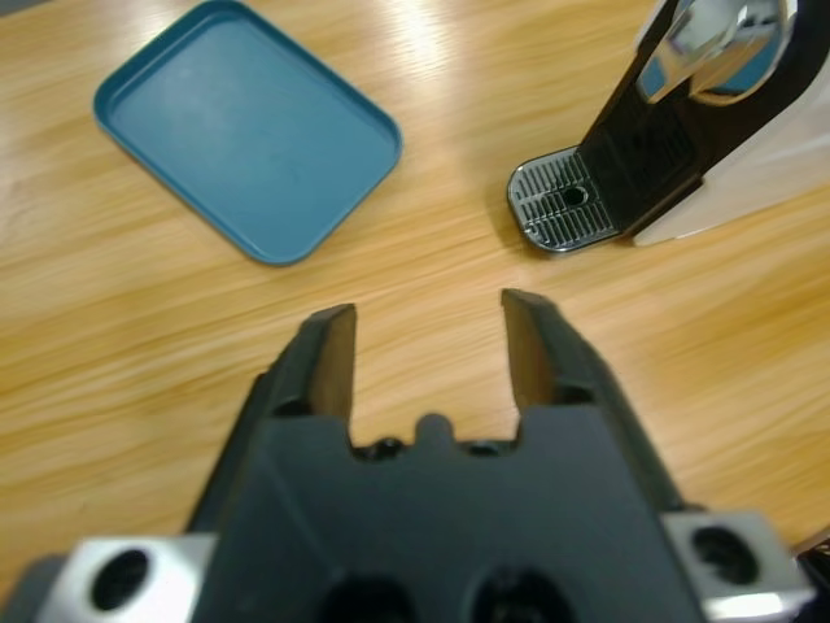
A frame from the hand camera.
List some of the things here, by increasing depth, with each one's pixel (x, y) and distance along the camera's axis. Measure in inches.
- coffee machine: [720, 113]; 7.7 in
- blue tray: [227, 110]; 13.0 in

